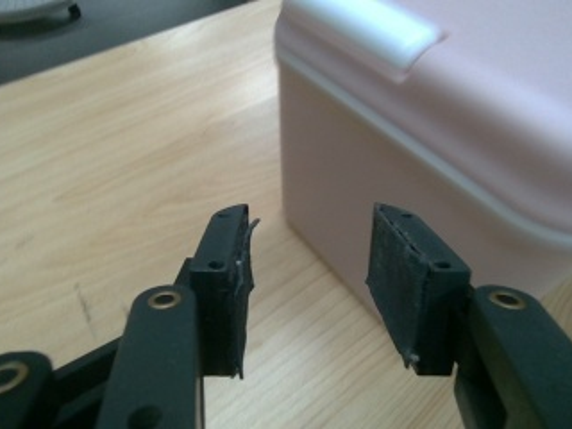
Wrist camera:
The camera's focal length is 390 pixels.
How much distance separates the camera from point <437, 222>? No need to be exact.
~152 millimeters
Straight-line distance, point <383, 136> to point <431, 315>? No need to be exact.
~91 millimeters
Estimate the distance from the camera to point <437, 401>. No need to be exact.
~205 millimeters
What's the z-distance of point <460, 88> from the camera? No need to be exact.
~125 millimeters
